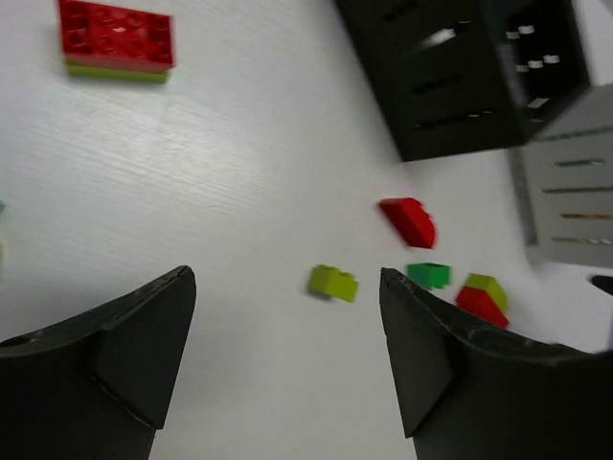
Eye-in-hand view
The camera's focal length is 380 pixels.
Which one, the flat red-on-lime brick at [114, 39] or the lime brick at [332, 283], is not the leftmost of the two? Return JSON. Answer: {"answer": "the lime brick"}
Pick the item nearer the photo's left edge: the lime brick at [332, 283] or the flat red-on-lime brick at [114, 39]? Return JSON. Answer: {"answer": "the flat red-on-lime brick"}
